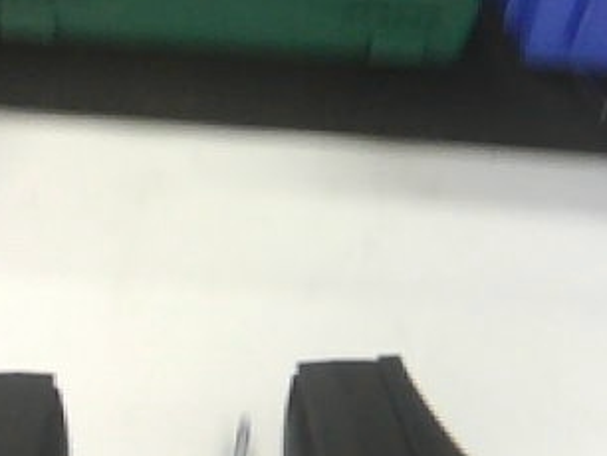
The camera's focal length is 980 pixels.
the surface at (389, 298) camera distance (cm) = 55.0
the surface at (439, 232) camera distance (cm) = 60.1
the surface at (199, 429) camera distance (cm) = 45.7
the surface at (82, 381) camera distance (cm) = 46.7
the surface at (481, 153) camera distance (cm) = 67.4
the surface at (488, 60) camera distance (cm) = 69.7
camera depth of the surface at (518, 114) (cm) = 68.0
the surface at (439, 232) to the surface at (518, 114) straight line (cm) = 12.9
